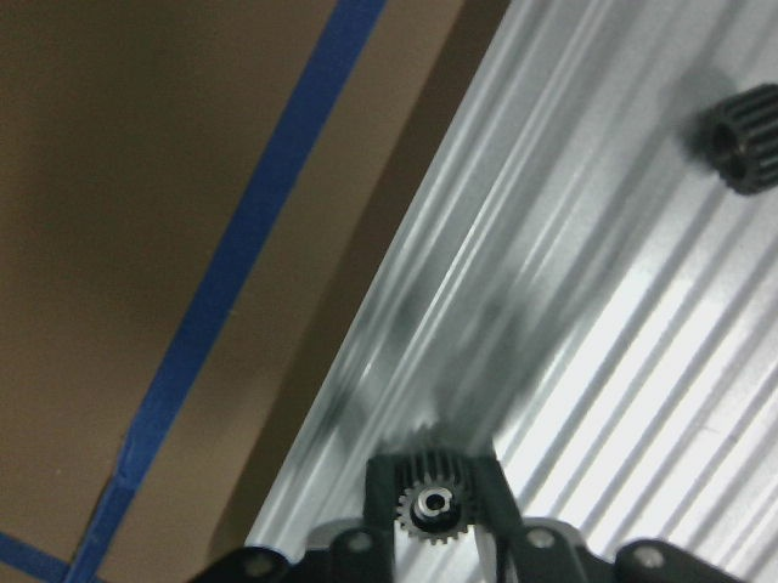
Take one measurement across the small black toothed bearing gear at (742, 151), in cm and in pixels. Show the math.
True size ≈ 2.1 cm
Endpoints: (742, 92), (742, 192)
Size in pixels = 192 - 92 = 100 px
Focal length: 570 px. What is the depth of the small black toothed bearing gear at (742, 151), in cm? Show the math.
Distance = focal length × true size / size in pixels = 570 × 2.1 / 100 = 12.0 cm
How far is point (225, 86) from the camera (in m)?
0.135
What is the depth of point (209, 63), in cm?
13.4
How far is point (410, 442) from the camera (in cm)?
15.5
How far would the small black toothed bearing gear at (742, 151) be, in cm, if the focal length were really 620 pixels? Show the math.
Distance = focal length × true size / size in pixels = 620 × 2.1 / 100 = 13.0 cm
